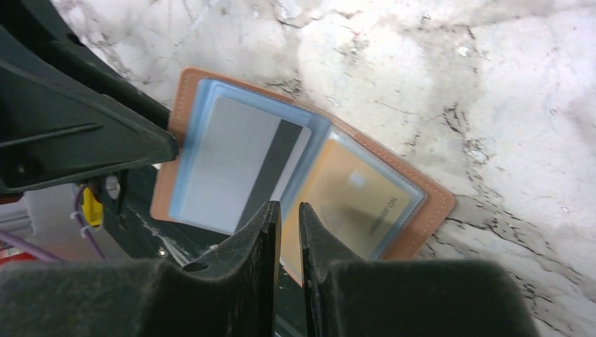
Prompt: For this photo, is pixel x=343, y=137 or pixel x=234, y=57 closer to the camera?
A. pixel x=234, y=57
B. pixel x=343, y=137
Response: B. pixel x=343, y=137

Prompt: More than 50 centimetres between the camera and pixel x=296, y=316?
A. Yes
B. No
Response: B. No

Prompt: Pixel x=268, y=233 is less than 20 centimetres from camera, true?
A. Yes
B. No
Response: A. Yes

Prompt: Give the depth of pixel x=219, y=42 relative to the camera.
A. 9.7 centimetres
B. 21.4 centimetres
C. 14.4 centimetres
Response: B. 21.4 centimetres

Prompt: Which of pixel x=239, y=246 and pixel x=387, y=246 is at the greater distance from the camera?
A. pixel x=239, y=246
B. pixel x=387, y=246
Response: B. pixel x=387, y=246

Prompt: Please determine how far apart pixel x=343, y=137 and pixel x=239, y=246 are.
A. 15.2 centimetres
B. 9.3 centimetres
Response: B. 9.3 centimetres

